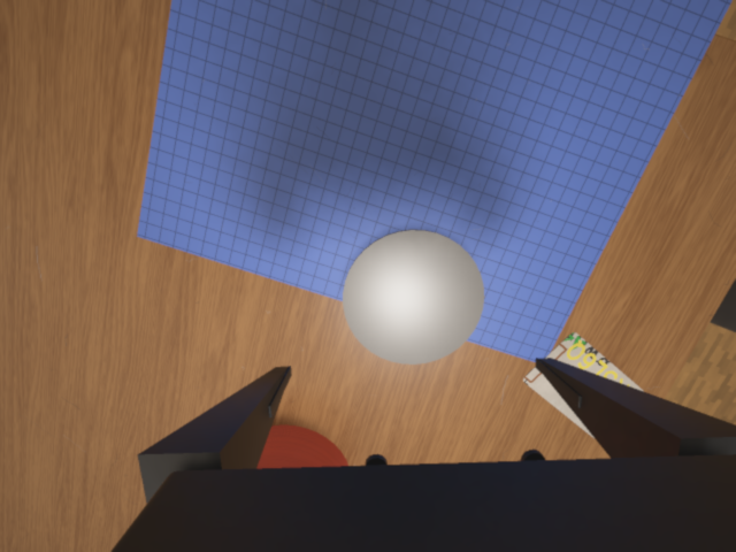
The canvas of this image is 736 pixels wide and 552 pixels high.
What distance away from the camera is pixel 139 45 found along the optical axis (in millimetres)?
208

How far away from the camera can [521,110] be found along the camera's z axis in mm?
212

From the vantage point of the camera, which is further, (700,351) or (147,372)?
(700,351)

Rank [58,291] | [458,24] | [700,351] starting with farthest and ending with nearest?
[700,351]
[58,291]
[458,24]

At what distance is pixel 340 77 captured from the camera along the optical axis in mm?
210

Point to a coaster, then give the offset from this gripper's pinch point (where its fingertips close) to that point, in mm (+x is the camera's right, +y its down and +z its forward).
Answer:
(413, 297), offset (14, -24, 97)

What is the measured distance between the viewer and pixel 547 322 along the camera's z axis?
0.248 m

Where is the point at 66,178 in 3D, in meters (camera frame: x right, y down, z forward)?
(-0.209, -0.067, 0.230)

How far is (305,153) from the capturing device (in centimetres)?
22.2

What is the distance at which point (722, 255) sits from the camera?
0.232 m

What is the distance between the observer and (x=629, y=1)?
0.196 metres

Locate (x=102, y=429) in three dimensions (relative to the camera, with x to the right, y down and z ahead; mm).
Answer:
(-225, 130, 281)

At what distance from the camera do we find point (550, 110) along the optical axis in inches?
8.34

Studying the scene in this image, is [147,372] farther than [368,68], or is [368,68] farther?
[147,372]

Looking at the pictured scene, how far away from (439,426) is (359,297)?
130 millimetres

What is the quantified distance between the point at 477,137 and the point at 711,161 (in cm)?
15.4

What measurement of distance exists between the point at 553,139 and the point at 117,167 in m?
0.293

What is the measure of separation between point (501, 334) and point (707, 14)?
229 millimetres
